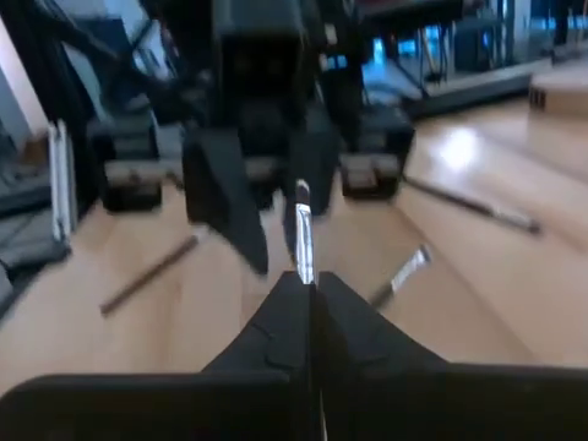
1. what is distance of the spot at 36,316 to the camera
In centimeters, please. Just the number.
29.2
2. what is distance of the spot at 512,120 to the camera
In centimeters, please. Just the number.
47.9
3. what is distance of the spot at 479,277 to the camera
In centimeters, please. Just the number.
24.6
